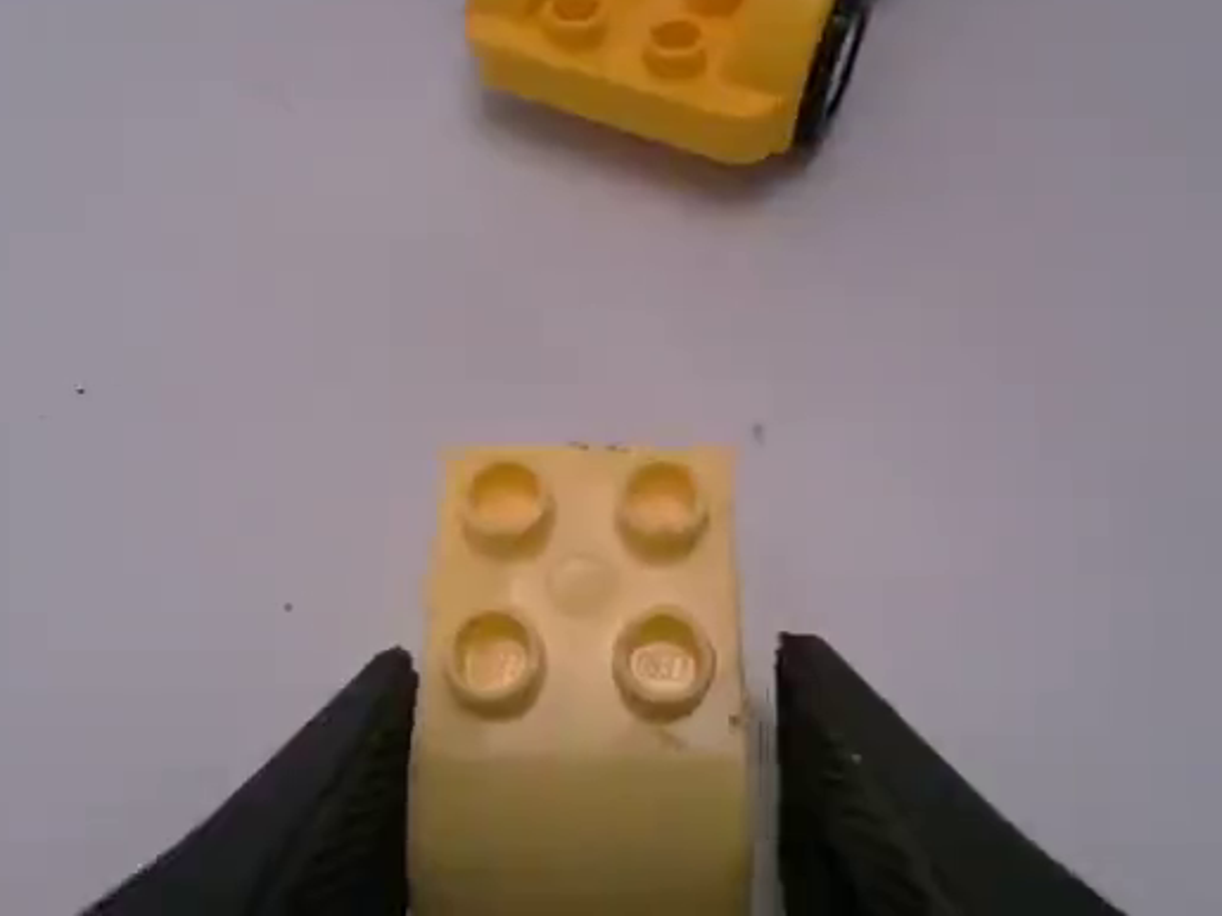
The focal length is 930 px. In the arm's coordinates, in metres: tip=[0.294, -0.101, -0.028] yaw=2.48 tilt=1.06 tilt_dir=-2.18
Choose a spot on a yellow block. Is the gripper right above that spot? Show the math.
Yellow block: pixel (582, 703)
Spot straight below the gripper: (604, 691)
Offset right in the image ~ -0.001 m
Offset up in the image ~ -0.003 m
Image right, in the arm's axes = (cos(yaw), sin(yaw)) = (cos(2.48), sin(2.48)) = (-0.789, 0.614)
Image up, in the arm's axes = (-sin(yaw), cos(yaw)) = (-0.614, -0.789)
Move = offset right * image right + offset up * image up = -0.001 * (-0.789, 0.614) + (-0.003) * (-0.614, -0.789) = (0.003, 0.002) m
New position = tip + move = (0.294, -0.101) + (0.003, 0.002) = (0.297, -0.099) m
Distance to move = sqrt(0.003**2 + 0.002**2) = 0.004 m
Lined up (within 0.02 m)? 0.004 < 0.02, so yes
